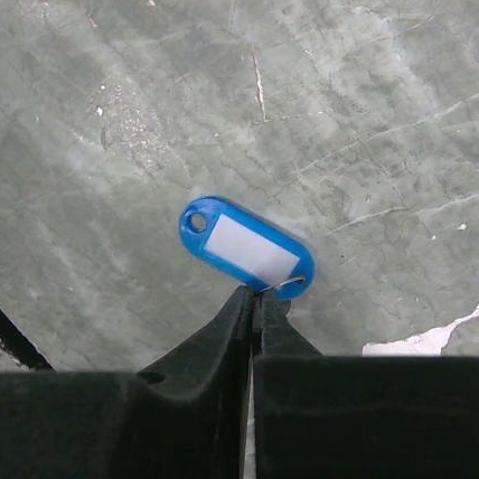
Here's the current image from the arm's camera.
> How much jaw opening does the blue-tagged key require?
around 2.2cm
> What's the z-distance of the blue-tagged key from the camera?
around 14.6cm
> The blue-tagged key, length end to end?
around 4.9cm
